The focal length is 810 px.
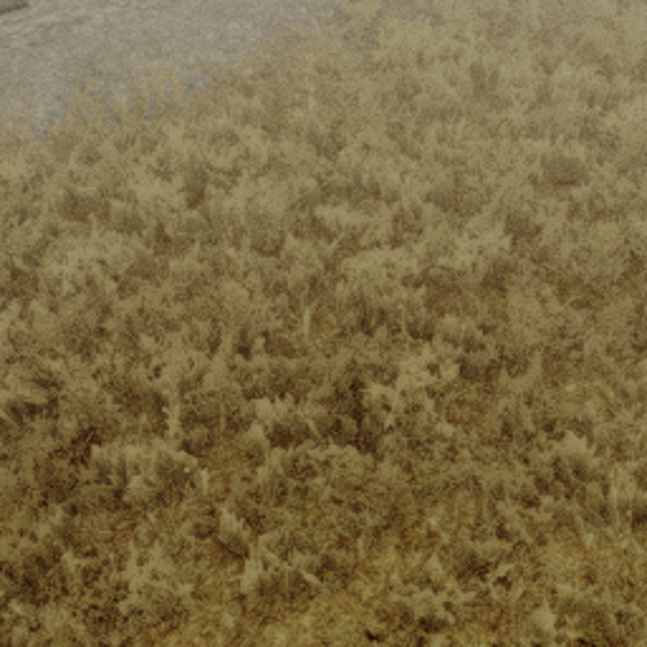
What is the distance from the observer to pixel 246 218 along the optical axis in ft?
20.9

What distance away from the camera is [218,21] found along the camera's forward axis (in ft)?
25.9

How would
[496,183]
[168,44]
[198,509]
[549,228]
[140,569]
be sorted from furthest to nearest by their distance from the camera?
[168,44] > [496,183] > [549,228] > [198,509] > [140,569]

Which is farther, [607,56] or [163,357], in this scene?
[607,56]

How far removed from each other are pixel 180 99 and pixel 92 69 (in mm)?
924

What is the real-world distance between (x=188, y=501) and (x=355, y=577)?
115cm

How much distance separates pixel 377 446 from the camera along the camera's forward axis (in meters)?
5.19

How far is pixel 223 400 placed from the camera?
17.8ft

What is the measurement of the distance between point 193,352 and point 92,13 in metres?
4.61

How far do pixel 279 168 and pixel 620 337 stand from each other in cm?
294

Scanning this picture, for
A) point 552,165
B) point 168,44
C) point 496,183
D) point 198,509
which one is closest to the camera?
point 198,509

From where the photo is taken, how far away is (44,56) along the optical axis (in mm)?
7714

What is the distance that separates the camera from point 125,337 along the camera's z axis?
226 inches

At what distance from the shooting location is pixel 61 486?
17.0 feet

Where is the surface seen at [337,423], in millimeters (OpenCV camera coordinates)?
(82, 612, 5325)

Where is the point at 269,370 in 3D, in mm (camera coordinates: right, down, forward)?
(-374, 286, 5521)

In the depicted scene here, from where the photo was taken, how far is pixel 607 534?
487 cm

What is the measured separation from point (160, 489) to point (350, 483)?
1159mm

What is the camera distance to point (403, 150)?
7205 mm

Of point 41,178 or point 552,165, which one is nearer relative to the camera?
point 552,165

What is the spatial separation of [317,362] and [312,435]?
574 millimetres

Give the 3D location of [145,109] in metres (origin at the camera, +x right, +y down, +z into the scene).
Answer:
(-1.70, -2.05, 7.47)

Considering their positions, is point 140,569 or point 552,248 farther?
point 552,248
